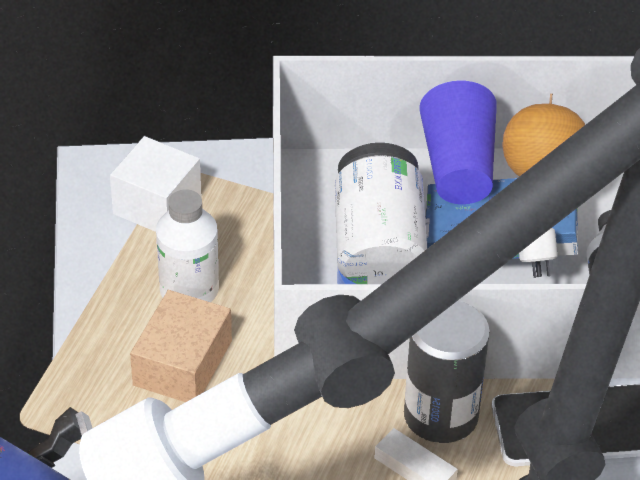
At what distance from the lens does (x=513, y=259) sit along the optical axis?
183.3 cm

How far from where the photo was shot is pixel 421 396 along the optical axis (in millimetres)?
1646

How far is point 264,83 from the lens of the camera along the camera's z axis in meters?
3.020

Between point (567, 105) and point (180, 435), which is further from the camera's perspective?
point (567, 105)

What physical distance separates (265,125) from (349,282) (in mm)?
1201

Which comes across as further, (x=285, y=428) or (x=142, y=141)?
(x=142, y=141)

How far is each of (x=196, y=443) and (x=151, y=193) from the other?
516mm

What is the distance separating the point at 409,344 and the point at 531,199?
36.8 centimetres

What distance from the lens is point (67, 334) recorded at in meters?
1.765

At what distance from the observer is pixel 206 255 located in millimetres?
1743

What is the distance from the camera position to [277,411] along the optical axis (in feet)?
4.381

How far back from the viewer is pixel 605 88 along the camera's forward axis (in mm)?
1881

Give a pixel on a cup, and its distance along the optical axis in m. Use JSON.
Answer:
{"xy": [460, 139], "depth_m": 1.777}

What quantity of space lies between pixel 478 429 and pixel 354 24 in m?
1.516

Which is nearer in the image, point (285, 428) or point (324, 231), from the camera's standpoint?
point (285, 428)

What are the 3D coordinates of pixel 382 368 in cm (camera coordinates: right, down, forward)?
(4.3, 8.8, 131.9)

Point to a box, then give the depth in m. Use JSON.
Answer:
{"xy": [151, 181], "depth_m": 1.824}

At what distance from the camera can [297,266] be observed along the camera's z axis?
5.978ft

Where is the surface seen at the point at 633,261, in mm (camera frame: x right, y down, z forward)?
(222, 15, 1372)
